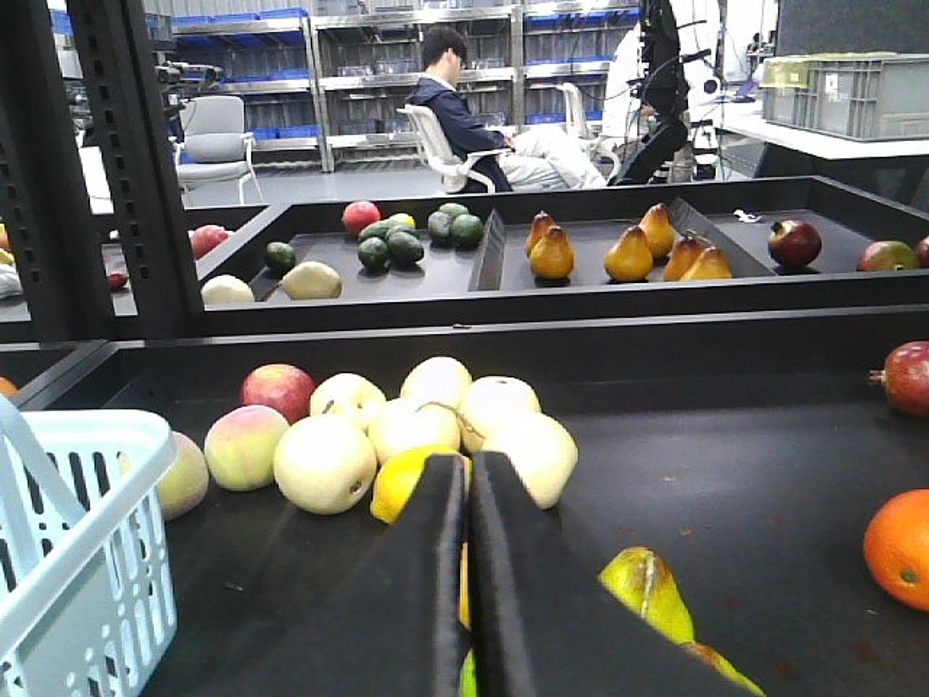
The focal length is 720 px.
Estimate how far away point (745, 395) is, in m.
0.776
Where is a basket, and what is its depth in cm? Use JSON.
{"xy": [89, 617], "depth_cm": 37.8}
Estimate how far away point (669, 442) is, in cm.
69.6
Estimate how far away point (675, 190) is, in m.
1.551
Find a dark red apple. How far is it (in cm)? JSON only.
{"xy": [794, 243], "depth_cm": 113.0}
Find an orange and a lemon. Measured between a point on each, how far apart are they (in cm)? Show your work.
Orange: at (897, 529), depth ≈ 46.7 cm
Lemon: at (395, 482), depth ≈ 56.3 cm
Difference across the image ≈ 33.3 cm
Depth difference = 56.3 - 46.7 = 9.6 cm
Total distance = sqrt(difference across the image^2 + depth difference^2) = sqrt(33.3^2 + 9.6^2) = 34.7 cm
